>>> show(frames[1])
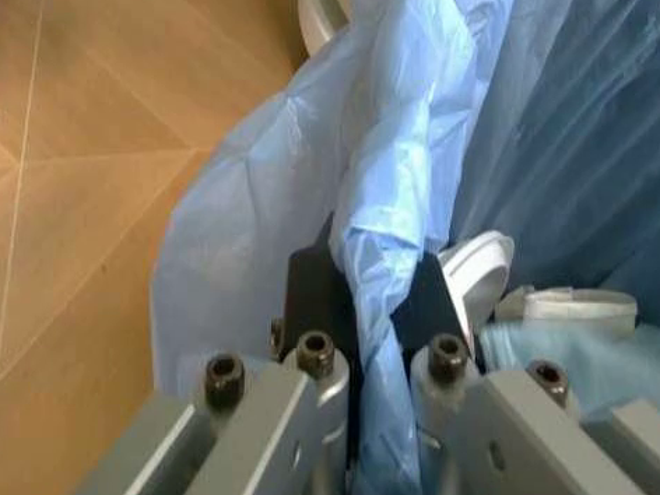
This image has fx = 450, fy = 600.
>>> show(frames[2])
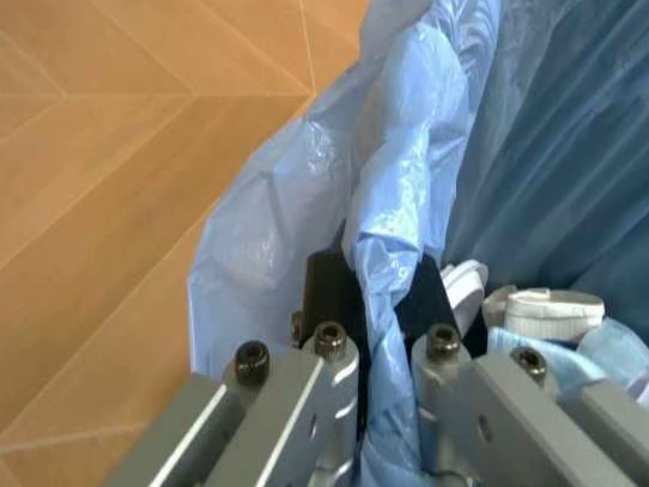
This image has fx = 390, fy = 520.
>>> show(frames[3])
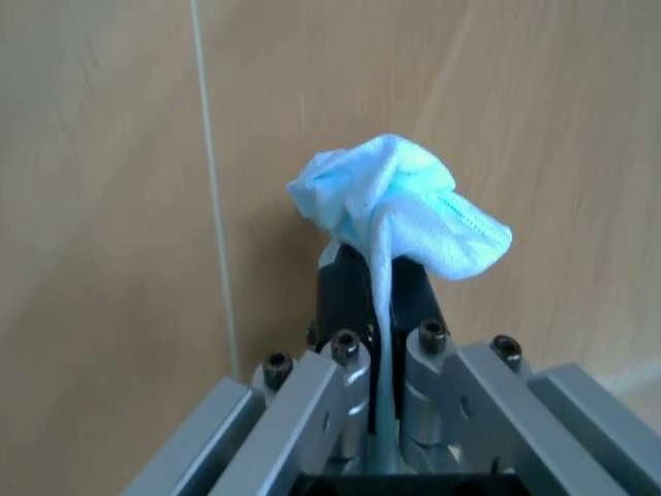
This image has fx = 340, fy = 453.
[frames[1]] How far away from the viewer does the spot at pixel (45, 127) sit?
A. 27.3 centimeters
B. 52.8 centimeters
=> B
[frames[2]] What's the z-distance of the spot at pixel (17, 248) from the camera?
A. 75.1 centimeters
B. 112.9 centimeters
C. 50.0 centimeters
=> C
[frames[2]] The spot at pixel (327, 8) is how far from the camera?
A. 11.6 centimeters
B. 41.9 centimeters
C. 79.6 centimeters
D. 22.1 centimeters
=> C
